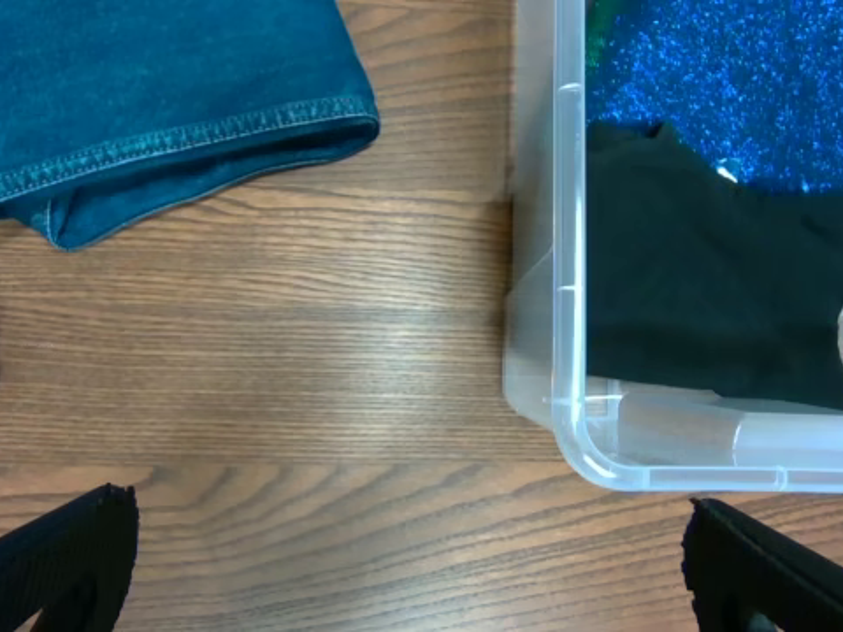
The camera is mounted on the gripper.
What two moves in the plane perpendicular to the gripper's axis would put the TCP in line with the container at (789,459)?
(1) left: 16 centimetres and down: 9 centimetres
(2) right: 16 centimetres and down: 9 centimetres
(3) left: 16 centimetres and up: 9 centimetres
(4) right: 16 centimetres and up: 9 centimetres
2
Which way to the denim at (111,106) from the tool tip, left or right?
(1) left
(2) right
1
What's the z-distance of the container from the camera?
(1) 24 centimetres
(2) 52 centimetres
1
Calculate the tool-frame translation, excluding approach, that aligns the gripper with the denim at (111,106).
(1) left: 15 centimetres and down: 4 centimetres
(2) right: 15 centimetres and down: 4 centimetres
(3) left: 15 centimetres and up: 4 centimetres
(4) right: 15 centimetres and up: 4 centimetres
3
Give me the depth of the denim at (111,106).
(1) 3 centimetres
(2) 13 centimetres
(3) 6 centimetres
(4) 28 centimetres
4
